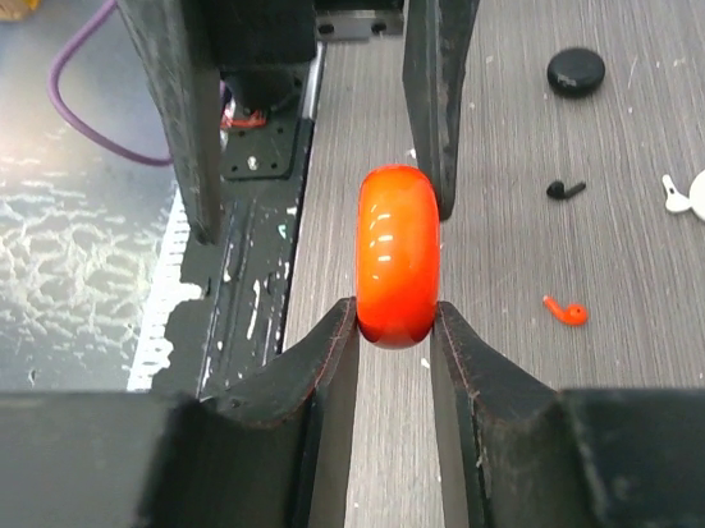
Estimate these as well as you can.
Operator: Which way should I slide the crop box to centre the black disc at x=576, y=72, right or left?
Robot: right
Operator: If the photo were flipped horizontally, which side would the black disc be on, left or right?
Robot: left
